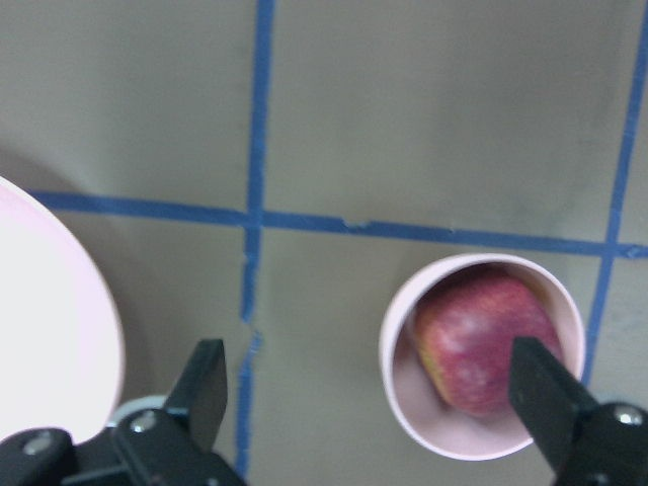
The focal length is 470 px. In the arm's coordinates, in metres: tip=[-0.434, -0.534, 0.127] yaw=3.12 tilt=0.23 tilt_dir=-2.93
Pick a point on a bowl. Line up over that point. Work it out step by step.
Bowl: pixel (453, 434)
Spot straight below the gripper: (306, 271)
Offset right in the image ≈ 0.077 m
Offset up in the image ≈ -0.091 m
Image right, in the arm's axes = (cos(yaw), sin(yaw)) = (cos(3.12), sin(3.12)) = (-1.000, 0.022)
Image up, in the arm's axes = (-sin(yaw), cos(yaw)) = (-0.022, -1.000)
Move = offset right × image right + offset up × image up = 0.077 × (-1.000, 0.022) + (-0.091) × (-0.022, -1.000) = (-0.075, 0.093) m
Target = tip + move = (-0.434, -0.534) + (-0.075, 0.093) = (-0.509, -0.441) m
Distance to move = √((-0.075)² + 0.093²) = 0.119 m
Lined up before moving (within 0.02 m)? 0.119 ≥ 0.02, so no
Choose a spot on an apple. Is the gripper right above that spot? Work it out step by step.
Apple: pixel (469, 319)
Spot straight below the gripper: (306, 271)
Offset right in the image ≈ 0.077 m
Offset up in the image ≈ -0.017 m
Image right, in the arm's axes = (cos(yaw), sin(yaw)) = (cos(3.12), sin(3.12)) = (-1.000, 0.022)
Image up, in the arm's axes = (-sin(yaw), cos(yaw)) = (-0.022, -1.000)
Move = offset right × image right + offset up × image up = 0.077 × (-1.000, 0.022) + (-0.017) × (-0.022, -1.000) = (-0.077, 0.019) m
Target = tip + move = (-0.434, -0.534) + (-0.077, 0.019) = (-0.511, -0.515) m
Distance to move = √((-0.077)² + 0.019²) = 0.079 m
Lined up (within 0.02 m)? 0.079 ≥ 0.02, so no
